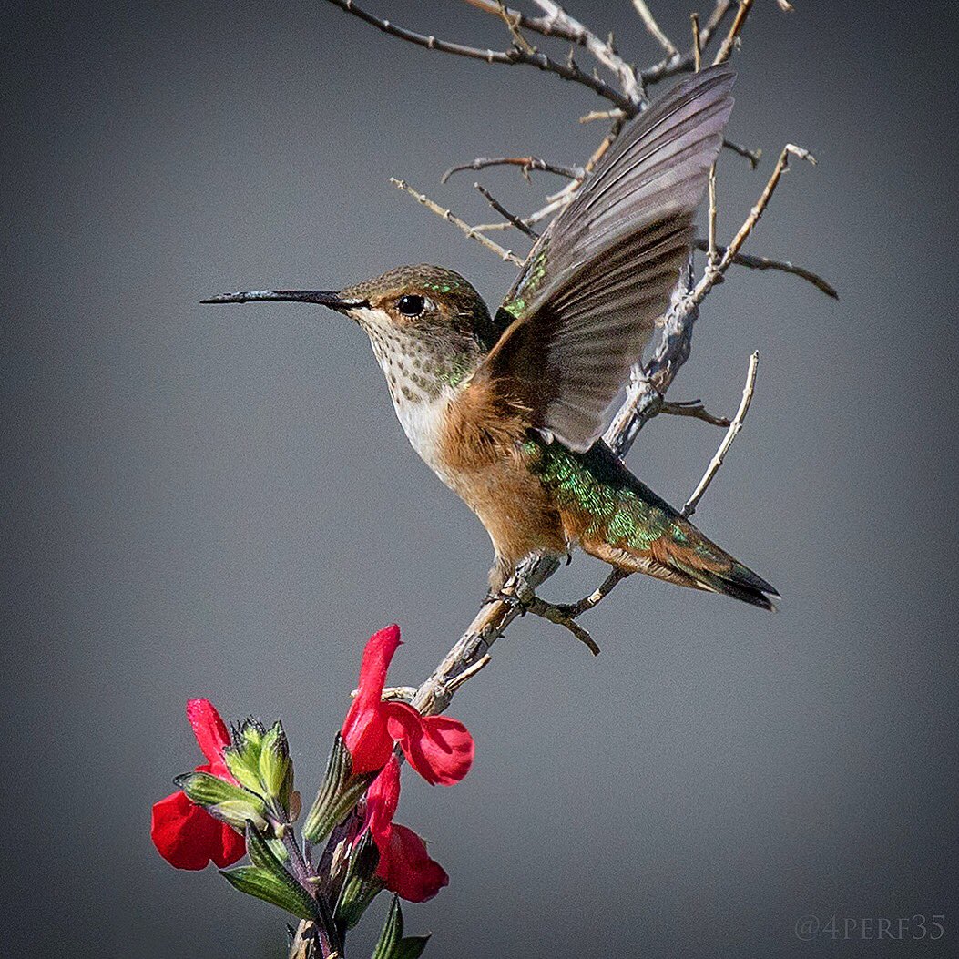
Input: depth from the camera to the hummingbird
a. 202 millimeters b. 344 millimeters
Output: a
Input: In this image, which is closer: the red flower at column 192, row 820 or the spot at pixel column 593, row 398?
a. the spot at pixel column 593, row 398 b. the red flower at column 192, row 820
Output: b
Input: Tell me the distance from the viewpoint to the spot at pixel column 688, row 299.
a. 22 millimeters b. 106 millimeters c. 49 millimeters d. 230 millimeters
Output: d
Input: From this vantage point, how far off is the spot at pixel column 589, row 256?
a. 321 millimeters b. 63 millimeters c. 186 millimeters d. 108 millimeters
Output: c
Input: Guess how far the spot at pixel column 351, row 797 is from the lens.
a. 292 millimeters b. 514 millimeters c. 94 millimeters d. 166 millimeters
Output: d
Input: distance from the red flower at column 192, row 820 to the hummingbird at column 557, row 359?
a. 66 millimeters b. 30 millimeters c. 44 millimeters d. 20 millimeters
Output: a
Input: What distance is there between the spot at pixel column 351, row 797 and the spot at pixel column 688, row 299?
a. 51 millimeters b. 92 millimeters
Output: b
